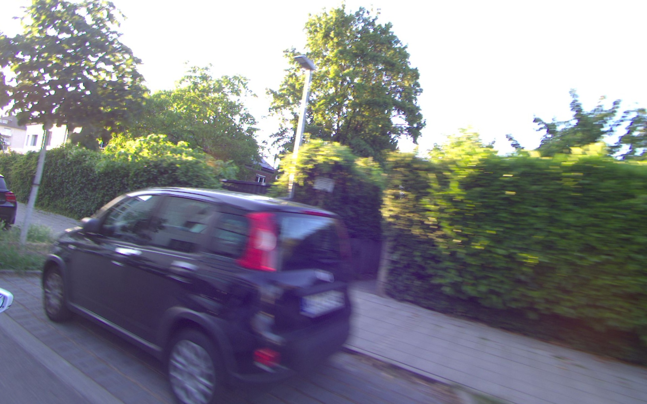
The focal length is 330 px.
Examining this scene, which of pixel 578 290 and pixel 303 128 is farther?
pixel 303 128

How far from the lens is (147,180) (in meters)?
10.3

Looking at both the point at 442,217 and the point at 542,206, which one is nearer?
the point at 542,206

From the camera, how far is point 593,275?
4.50m

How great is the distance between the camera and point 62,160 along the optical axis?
13970mm

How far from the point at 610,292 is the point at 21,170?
76.1ft

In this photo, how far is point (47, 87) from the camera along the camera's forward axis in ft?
18.4

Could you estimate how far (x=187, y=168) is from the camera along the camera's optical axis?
379 inches

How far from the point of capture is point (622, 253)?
14.2ft

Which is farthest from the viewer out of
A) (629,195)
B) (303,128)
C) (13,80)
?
(303,128)

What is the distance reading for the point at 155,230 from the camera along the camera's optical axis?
275 cm

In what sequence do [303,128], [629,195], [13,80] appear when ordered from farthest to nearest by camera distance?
[303,128] → [13,80] → [629,195]

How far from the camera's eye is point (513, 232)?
494 cm

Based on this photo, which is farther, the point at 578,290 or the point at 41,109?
the point at 41,109

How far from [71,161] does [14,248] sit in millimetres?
8586

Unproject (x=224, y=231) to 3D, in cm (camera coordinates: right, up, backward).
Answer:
(-74, -15, -246)

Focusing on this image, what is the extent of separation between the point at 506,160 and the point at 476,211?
90 cm

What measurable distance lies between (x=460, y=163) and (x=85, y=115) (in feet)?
22.4

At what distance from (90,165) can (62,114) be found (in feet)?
25.2

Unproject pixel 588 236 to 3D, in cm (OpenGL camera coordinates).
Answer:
(360, -33, -454)

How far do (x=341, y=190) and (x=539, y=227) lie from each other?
14.2 ft

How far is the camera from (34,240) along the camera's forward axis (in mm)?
7024

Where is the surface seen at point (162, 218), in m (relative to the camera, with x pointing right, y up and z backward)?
(-1.36, -0.06, -2.78)
